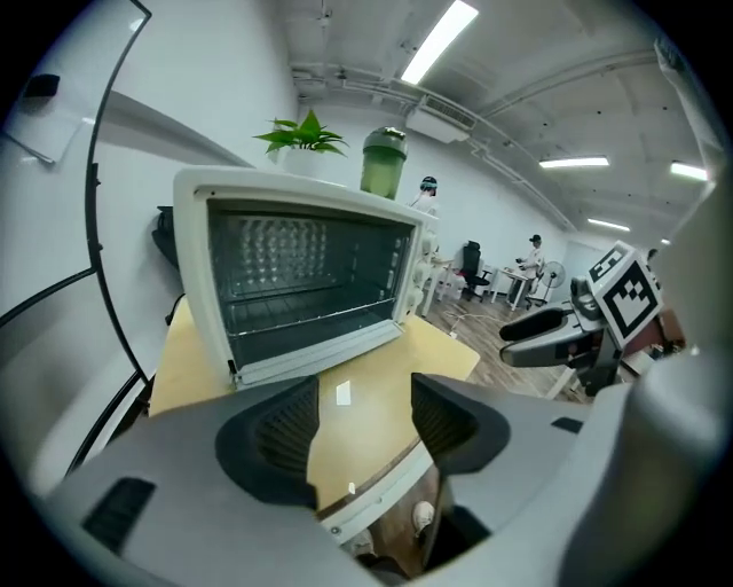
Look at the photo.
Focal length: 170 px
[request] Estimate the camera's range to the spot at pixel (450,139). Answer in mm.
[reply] The camera sees the spot at pixel (450,139) at a depth of 2278 millimeters.
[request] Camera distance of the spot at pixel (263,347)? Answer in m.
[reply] The spot at pixel (263,347) lies at roughly 0.216 meters from the camera.
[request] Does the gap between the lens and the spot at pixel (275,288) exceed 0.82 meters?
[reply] no
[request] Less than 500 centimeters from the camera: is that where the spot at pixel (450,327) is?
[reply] yes
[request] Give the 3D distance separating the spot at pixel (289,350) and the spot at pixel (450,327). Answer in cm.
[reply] The estimated distance from the spot at pixel (450,327) to the spot at pixel (289,350) is 217.9 centimeters.
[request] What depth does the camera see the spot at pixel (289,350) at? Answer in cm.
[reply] From the viewpoint of this photo, the spot at pixel (289,350) is 24.6 centimeters away.
